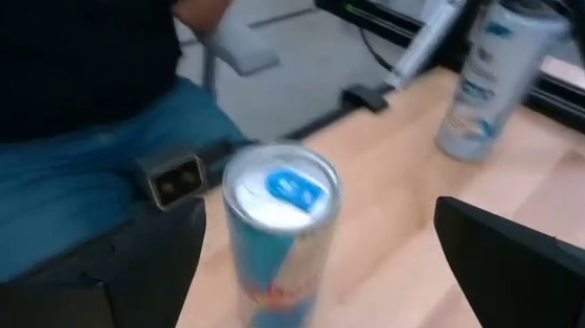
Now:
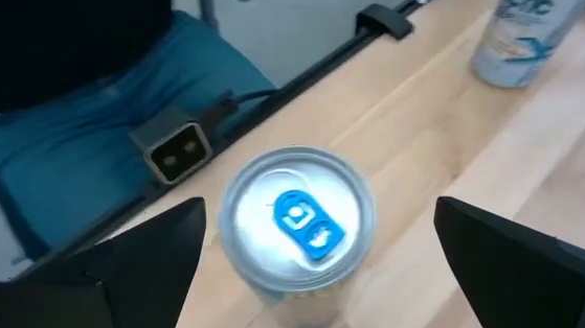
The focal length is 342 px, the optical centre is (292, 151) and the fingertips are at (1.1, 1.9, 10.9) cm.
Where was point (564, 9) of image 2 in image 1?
[504, 98]
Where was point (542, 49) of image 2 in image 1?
[490, 129]
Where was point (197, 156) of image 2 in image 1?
[191, 186]
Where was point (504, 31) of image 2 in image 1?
[460, 113]
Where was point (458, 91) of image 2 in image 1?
[424, 159]
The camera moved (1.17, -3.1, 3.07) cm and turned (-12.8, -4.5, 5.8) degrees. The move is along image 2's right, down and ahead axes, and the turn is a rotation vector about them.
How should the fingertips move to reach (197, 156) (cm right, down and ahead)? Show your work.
In image 1: (191, 186)
Lens distortion: small
Without the rotation = (191, 186) rotated by (12.8, 4.5, -5.8) degrees = (220, 118)
Disparity in y = 118 − 156 = -38 px
Pixels from centre = 118 − 151 = -33 px
Depth = (focal length × move down − pixels from centre × move ahead) ÷ disparity = (342 × (-3.1) − (-33) × 3.07) ÷ (-38) = (-1060.2 − (-101.31)) ÷ (-38) = -958.89 ÷ (-38) = 25.2 cm
Right of the camera = (x − centre x) × depth ÷ focal length = (197 − 292) × 25.2 ÷ 342 = -7.0 cm
Down from the camera = (y − centre y) × depth ÷ focal length = (156 − 151) × 25.2 ÷ 342 = 0.4 cm
From the fingertips = (right, down, depth) − fingertips = (-7.0, 0.4, 25.2) − (1.1, 1.9, 10.9) = (-8.1, -1.5, 14.3) cm
Between the fingers? no
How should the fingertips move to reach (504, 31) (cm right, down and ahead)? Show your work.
In image 1: (460, 113)
Lens distortion: small
Without the rotation = (460, 113) rotated by (12.8, 4.5, -5.8) degrees = (497, 8)
Disparity in y = 8 − 31 = -23 px
Pixels from centre = 8 − 151 = -143 px
Depth = (focal length × move down − pixels from centre × move ahead) ÷ disparity = (342 × (-3.1) − (-143) × 3.07) ÷ (-23) = (-1060.2 − (-439.01)) ÷ (-23) = -621.19 ÷ (-23) = 27.0 cm
Right of the camera ≈ 17.0 cm
Down from the camera ≈ -9.6 cm
From the fingertips = (right, down, depth) − fingertips = (17.0, -9.6, 27.0) − (1.1, 1.9, 10.9) = (15.9, -11.5, 16.1) cm
Between the fingers? no
